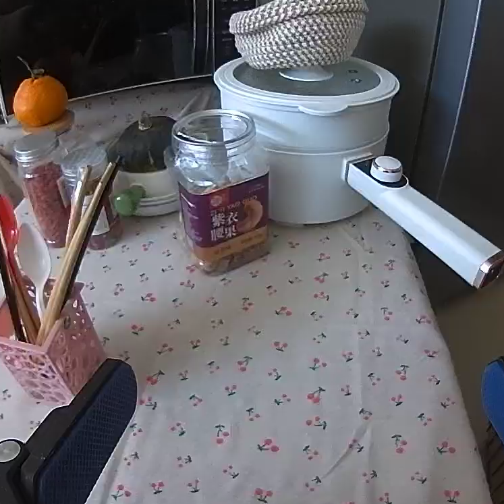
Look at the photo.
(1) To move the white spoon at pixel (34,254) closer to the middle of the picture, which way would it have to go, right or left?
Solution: Right.
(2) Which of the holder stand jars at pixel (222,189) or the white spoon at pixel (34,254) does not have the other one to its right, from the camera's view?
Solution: The holder stand jars.
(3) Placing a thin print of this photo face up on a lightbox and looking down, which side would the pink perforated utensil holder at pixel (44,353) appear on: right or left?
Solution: Left.
